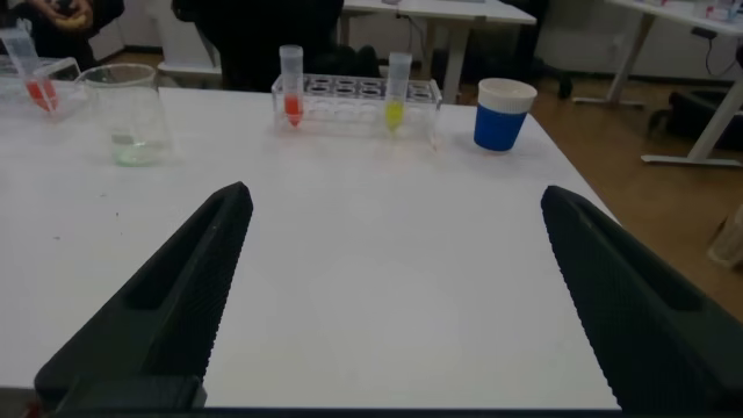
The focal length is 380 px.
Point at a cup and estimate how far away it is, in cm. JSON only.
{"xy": [506, 96], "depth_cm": 49.4}
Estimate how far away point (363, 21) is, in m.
3.249
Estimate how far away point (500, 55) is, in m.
3.143
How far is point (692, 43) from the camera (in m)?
3.268
